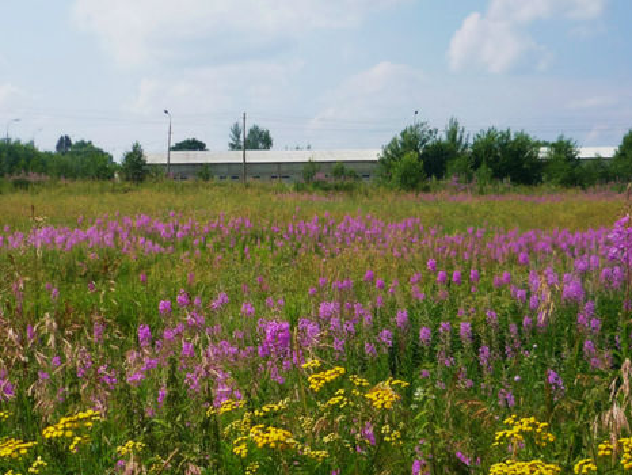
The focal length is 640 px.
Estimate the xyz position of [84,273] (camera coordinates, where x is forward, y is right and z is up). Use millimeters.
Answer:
(9339, -3448, -547)

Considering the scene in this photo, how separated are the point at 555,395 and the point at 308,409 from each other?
1866mm

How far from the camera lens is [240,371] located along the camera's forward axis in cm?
449

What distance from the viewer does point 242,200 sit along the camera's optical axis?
19.3m

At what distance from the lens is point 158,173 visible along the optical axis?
37.7 m

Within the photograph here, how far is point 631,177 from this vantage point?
44756 millimetres

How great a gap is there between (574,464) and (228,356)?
8.83 feet

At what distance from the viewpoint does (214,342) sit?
5.31 metres

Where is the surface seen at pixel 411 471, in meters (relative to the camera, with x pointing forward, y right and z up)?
(3.18, 0.48, -1.18)

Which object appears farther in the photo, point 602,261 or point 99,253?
point 99,253

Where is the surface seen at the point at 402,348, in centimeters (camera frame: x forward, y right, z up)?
(587, 78, -103)

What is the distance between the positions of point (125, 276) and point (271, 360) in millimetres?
5246

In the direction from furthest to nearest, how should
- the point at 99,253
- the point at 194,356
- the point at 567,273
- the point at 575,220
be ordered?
the point at 575,220 > the point at 99,253 > the point at 567,273 > the point at 194,356

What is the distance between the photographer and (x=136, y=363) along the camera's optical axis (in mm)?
3756

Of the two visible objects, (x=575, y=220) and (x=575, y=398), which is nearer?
(x=575, y=398)

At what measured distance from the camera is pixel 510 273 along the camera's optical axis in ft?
26.4

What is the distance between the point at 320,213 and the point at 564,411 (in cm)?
1160

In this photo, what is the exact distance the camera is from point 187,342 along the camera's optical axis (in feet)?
14.3

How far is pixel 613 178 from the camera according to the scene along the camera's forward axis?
151 feet

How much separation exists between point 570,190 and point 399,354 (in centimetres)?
2669

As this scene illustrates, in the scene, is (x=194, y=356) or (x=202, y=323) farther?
(x=202, y=323)

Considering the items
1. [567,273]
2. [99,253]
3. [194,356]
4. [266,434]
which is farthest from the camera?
[99,253]

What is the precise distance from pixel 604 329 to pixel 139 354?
4621mm
